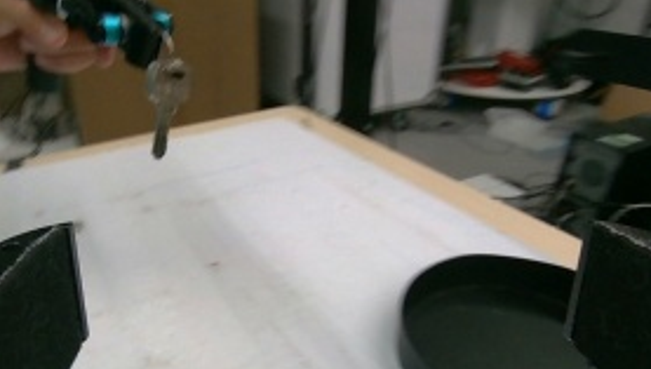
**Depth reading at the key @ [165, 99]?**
26.6 centimetres.

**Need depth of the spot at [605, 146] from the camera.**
154.0 centimetres.

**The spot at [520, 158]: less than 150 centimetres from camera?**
Nope.

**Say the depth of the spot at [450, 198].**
58.3 centimetres.

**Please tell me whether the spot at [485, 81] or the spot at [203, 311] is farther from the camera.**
The spot at [485, 81].

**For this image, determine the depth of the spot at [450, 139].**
261.6 centimetres.

